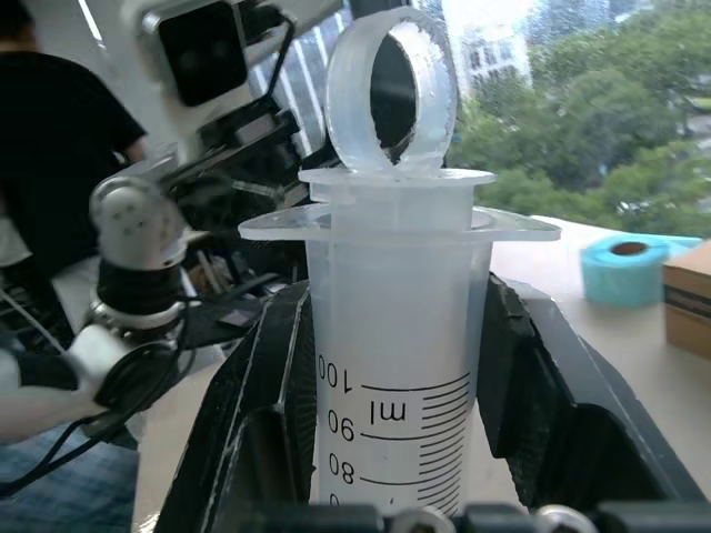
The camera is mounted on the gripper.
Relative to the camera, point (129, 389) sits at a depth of 0.337 metres.
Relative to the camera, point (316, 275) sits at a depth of 0.083 metres.
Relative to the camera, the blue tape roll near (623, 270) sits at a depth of 0.441 metres.
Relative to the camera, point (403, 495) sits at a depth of 0.086 metres.
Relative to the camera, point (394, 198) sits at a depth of 0.071 metres.
